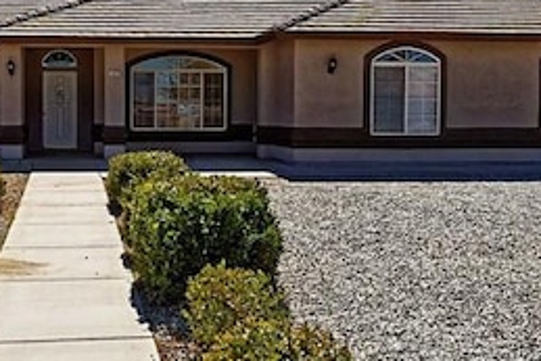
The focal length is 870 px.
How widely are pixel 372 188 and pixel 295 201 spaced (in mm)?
2132

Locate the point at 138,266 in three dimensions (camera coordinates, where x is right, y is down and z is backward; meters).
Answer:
(-1.16, 0.75, -7.66)

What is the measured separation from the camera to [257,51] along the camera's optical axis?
20.6 meters

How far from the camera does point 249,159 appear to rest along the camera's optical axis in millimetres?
19937

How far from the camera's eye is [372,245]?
10.0 metres

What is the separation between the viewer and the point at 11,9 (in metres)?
21.4

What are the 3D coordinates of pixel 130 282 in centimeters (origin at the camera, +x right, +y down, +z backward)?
(-127, 93, -792)

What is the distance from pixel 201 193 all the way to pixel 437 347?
2.36 meters

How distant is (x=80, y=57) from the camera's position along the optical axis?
67.9ft

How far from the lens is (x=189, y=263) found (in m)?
7.04

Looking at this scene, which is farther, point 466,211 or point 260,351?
point 466,211

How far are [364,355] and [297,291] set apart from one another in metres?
1.78

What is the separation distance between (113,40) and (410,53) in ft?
21.0

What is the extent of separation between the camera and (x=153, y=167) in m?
11.6

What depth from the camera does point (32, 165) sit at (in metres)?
17.7

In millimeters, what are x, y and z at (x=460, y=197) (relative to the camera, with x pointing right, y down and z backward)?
(2916, 236, -14195)

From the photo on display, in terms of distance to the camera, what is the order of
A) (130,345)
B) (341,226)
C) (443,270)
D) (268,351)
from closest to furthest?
(268,351), (130,345), (443,270), (341,226)

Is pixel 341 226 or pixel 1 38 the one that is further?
pixel 1 38

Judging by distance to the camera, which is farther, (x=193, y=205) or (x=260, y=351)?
(x=193, y=205)

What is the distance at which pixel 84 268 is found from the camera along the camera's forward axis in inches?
335

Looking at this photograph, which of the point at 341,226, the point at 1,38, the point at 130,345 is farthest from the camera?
the point at 1,38

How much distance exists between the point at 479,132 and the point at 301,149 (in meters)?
4.03

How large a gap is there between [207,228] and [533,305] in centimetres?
280
